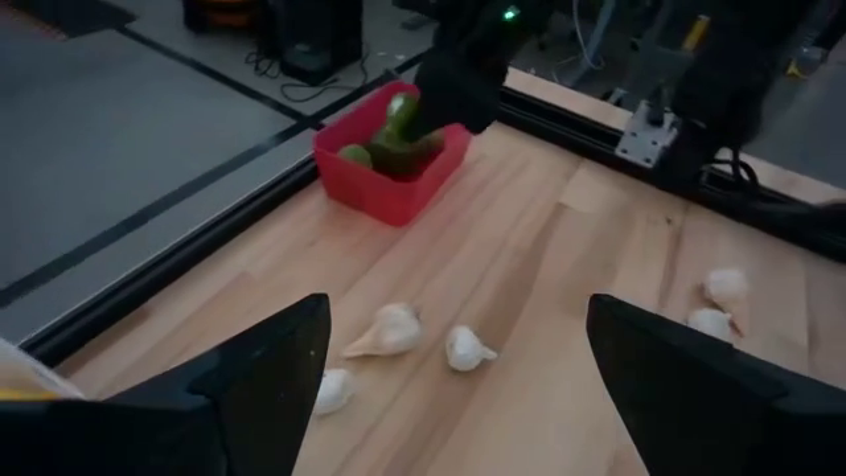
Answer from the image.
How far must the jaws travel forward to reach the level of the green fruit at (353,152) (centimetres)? 35.8 cm
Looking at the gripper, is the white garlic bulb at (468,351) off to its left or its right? Right
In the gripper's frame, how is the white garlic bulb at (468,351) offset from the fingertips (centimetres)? Right 2.3 cm, down 14.1 cm, forward 19.3 cm
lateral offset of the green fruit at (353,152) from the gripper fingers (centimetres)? Left 8.7 cm
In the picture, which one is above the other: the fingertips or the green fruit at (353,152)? The green fruit at (353,152)
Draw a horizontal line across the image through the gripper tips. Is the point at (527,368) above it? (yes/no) No
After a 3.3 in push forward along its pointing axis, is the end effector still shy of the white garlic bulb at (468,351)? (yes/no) Yes
